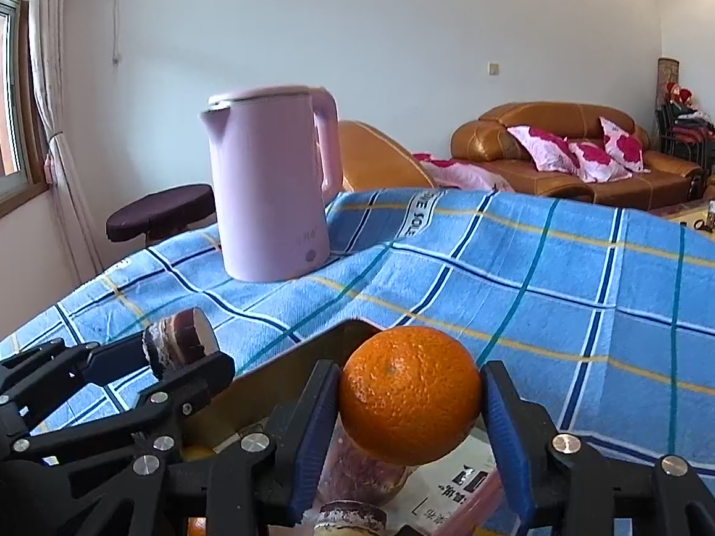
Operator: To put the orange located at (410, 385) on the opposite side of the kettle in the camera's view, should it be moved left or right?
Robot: Left
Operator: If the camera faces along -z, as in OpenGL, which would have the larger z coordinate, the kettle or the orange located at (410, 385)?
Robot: The orange
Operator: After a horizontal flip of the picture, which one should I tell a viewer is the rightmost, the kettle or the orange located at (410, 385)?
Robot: The kettle
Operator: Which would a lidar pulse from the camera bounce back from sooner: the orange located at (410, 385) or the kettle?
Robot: The orange
